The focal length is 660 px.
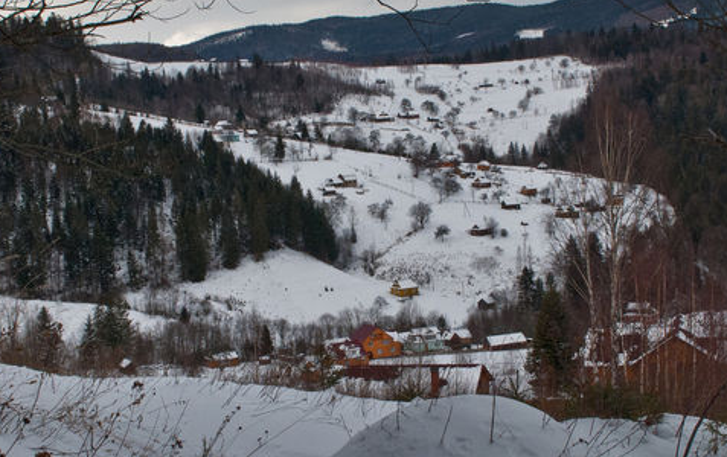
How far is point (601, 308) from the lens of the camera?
1343 centimetres

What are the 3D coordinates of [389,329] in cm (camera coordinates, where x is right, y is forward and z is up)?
(200, 5201, -779)

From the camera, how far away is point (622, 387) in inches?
241

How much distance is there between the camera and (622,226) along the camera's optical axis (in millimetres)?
12207

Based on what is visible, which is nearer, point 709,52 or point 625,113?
point 709,52

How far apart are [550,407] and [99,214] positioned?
67.0 m

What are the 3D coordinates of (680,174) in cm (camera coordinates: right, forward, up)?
(1112, 2317, 193)

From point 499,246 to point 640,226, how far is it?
64.2 meters

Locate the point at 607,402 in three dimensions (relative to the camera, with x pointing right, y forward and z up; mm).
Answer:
(2092, 5801, -1485)

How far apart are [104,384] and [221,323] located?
48.9m

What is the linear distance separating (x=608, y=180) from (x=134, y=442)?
10285mm

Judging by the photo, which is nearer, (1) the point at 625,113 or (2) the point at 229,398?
(2) the point at 229,398

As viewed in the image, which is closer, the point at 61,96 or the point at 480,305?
the point at 61,96

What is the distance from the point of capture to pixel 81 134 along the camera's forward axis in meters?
4.37

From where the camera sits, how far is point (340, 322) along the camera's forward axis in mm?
57757

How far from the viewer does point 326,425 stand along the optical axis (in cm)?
579

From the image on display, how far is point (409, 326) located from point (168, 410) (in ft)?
152

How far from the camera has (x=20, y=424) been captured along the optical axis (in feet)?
11.5

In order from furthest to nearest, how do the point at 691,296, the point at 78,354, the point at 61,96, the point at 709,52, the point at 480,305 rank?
the point at 480,305
the point at 691,296
the point at 78,354
the point at 709,52
the point at 61,96

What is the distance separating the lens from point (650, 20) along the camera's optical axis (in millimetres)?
4227

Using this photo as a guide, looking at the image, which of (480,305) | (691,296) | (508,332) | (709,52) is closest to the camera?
(709,52)

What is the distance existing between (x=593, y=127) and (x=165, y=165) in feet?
35.3

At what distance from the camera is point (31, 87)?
143 inches
